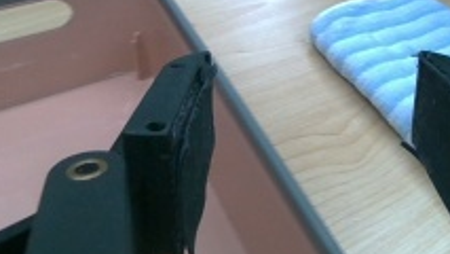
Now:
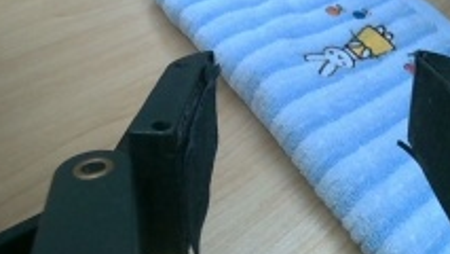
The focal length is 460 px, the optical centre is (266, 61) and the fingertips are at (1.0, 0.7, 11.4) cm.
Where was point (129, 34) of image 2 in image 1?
[296, 72]
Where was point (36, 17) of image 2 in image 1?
[223, 52]
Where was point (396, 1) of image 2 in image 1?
out of view
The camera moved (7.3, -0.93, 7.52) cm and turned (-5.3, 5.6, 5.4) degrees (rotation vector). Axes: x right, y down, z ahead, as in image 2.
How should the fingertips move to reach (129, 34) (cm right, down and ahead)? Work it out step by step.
Match in image 1: (296, 72)
Lens distortion: small
With the camera's turn undone = (296, 72) rotated by (5.3, -5.6, -5.4) degrees = (250, 29)
Parallax in x = 250 − 129 = 121 px
Pixels from centre = 250 − 266 = -16 px
Depth = (focal length × move right − pixels from centre × move ahead) / parallax = (460 × 7.3 − (-16) × 7.52) / 121 = (3358 − (-120.32)) / 121 = 3478.32 / 121 = 28.7 cm
Right of the camera = (x − centre x) × depth / focal length = (129 − 266) × 28.7 / 460 = -8.5 cm
Down from the camera = (y − centre y) × depth / focal length = (34 − 61) × 28.7 / 460 = -1.7 cm
Offset = (right, down, depth) − fingertips = (-8.5, -1.7, 28.7) − (1.0, 0.7, 11.4) = (-9.5, -2.4, 17.3) cm
Between the fingers? no
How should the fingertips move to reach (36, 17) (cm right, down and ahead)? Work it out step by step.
Match in image 1: (223, 52)
Lens distortion: small
With the camera's turn undone = (223, 52) rotated by (5.3, -5.6, -5.4) degrees = (174, 15)
Parallax in x = 174 − 36 = 138 px
Pixels from centre = 174 − 266 = -92 px
Depth = (focal length × move right − pixels from centre × move ahead) / parallax = (460 × 7.3 − (-92) × 7.52) / 138 = (3358 − (-691.84)) / 138 = 4049.84 / 138 = 29.3 cm
Right of the camera = (x − centre x) × depth / focal length = (36 − 266) × 29.3 / 460 = -14.7 cm
Down from the camera = (y − centre y) × depth / focal length = (17 − 61) × 29.3 / 460 = -2.8 cm
Offset = (right, down, depth) − fingertips = (-14.7, -2.8, 29.3) − (1.0, 0.7, 11.4) = (-15.7, -3.5, 17.9) cm
Between the fingers? no
